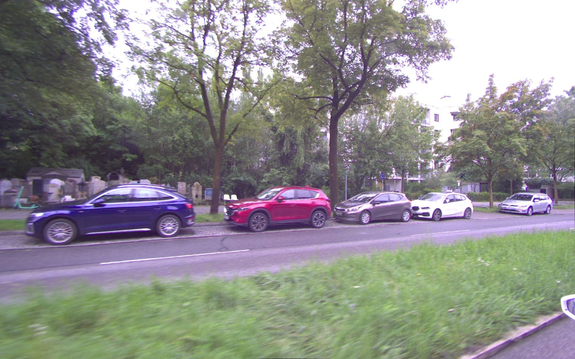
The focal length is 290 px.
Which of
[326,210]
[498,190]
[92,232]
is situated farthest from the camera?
[498,190]

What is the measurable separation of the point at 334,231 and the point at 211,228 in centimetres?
435

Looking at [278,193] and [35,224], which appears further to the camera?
[278,193]

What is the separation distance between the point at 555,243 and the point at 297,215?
7925 millimetres

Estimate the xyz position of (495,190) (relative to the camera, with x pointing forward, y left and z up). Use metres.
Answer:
(35.98, -25.14, -1.01)

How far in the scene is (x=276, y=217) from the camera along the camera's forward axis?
442 inches

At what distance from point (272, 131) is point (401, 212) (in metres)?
16.4

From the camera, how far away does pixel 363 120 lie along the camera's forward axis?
27.4 metres

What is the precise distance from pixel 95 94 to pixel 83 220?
8.65 m

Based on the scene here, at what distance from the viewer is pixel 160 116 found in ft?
80.9

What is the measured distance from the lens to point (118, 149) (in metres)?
27.5

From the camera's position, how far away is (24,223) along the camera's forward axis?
944 cm

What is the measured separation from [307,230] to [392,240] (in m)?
2.93

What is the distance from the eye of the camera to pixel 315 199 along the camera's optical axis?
12.2 metres

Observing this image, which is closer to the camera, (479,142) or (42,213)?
(42,213)

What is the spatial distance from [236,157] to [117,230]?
2253cm

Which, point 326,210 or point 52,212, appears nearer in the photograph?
point 52,212

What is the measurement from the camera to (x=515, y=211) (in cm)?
1983

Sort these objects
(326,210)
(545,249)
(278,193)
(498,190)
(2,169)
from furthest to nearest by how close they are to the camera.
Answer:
(498,190) > (2,169) > (326,210) > (278,193) > (545,249)

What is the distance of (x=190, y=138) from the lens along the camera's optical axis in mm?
29939

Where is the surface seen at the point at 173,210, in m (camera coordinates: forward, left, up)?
(9.83, 3.86, -0.93)

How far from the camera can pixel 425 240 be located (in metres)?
5.54

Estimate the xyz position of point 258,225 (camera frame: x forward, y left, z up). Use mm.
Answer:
(10911, 1149, -1548)
